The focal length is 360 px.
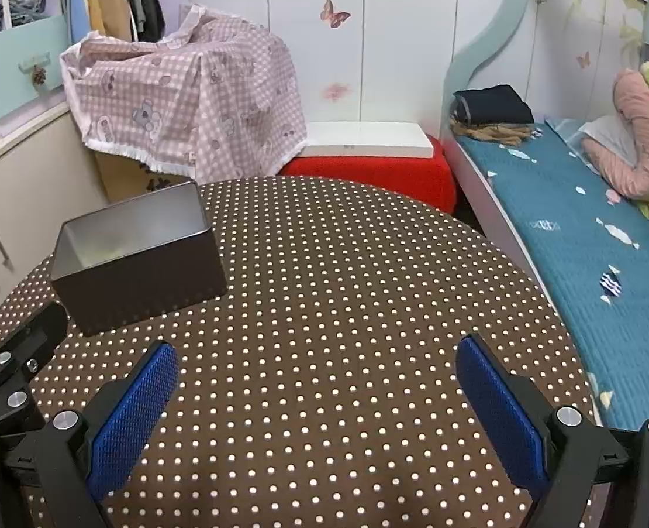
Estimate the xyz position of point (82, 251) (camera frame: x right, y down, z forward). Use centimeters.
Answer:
(-19.8, -0.8, 25.0)

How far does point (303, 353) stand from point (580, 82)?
1896 mm

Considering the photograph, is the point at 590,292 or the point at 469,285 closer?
the point at 469,285

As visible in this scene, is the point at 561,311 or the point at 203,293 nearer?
the point at 203,293

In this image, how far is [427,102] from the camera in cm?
148.6

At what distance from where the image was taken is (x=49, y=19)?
0.658 m

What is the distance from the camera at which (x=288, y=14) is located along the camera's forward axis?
1.246 meters

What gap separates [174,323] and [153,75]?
0.754 m

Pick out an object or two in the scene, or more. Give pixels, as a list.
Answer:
- bed (641, 279)

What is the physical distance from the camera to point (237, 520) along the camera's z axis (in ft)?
0.539

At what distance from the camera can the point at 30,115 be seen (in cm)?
71.9

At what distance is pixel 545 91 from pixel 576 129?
0.235m

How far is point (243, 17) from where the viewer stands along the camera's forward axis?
1.247 m

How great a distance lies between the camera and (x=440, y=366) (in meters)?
0.244

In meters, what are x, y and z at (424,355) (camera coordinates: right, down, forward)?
(0.074, 0.067, 0.254)

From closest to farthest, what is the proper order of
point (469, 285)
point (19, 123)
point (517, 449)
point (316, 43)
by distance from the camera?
1. point (517, 449)
2. point (469, 285)
3. point (19, 123)
4. point (316, 43)

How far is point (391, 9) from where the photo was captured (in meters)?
1.216

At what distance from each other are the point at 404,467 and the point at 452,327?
120 millimetres
